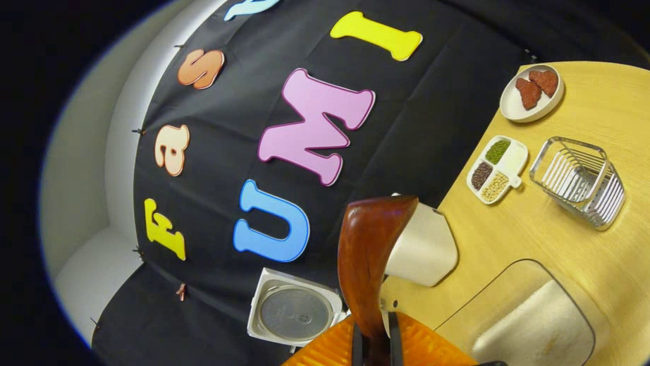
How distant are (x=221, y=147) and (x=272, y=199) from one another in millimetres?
307

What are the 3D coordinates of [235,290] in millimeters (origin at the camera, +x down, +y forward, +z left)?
(564, 931, 479)

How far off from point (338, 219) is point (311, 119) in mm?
393

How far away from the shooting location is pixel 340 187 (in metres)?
0.739

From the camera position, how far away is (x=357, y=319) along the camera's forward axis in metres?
0.093

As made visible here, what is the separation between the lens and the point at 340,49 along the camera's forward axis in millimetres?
602

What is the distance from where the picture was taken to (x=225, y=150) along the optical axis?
0.789m

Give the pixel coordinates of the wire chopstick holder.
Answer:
(579, 181)

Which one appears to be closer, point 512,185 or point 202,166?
point 512,185

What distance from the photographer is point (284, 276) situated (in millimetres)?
507

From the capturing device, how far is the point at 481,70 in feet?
1.671

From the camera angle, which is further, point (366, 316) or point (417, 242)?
point (417, 242)

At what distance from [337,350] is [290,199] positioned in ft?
2.372

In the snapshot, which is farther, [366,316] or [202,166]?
[202,166]

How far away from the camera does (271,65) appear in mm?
664

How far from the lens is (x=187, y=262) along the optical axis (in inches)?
36.94

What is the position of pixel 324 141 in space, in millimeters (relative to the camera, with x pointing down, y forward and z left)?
(-149, 704, 5)

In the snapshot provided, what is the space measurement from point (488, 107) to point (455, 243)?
0.510 meters
